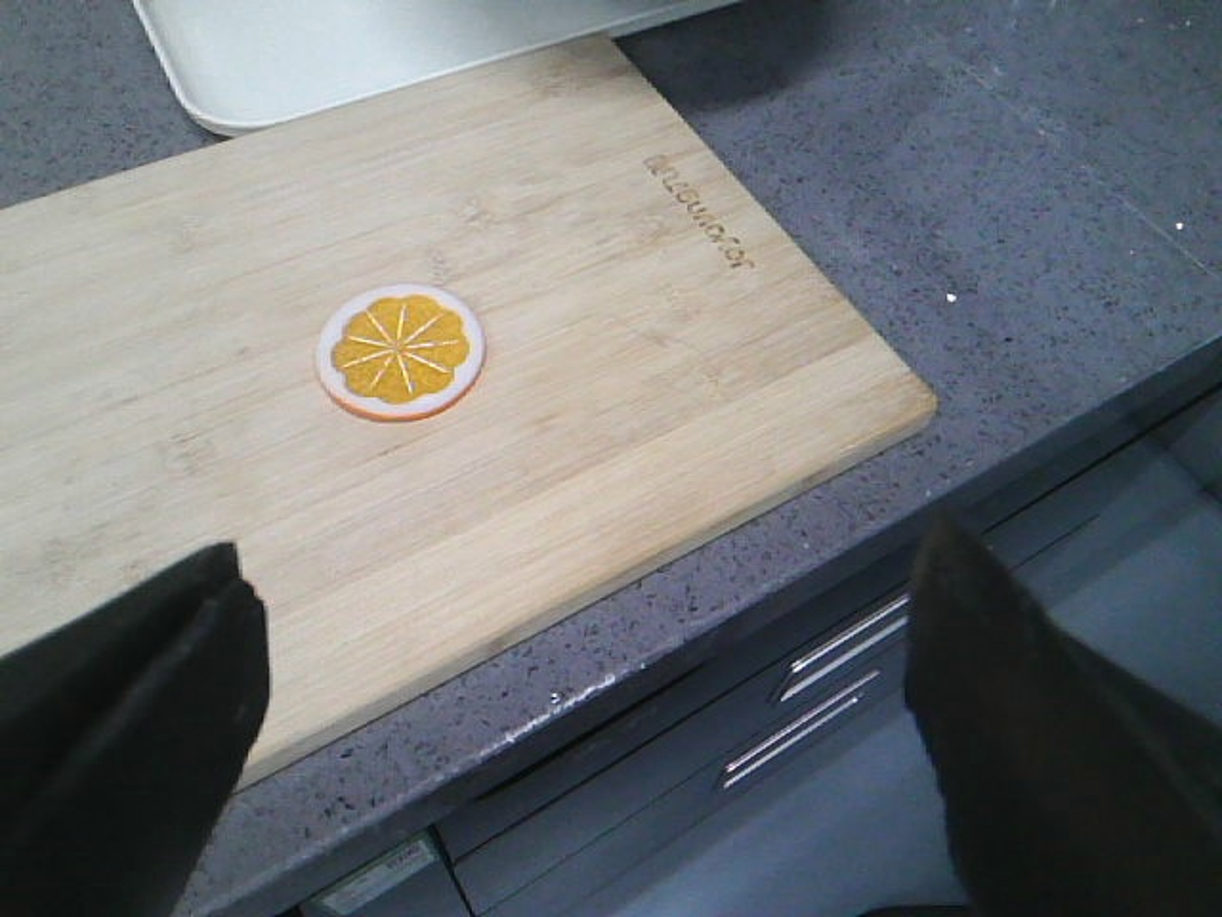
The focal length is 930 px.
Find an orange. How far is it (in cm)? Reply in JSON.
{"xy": [401, 348], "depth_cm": 32.6}
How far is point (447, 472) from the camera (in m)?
0.303
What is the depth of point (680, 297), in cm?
35.0
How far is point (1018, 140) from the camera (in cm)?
42.6
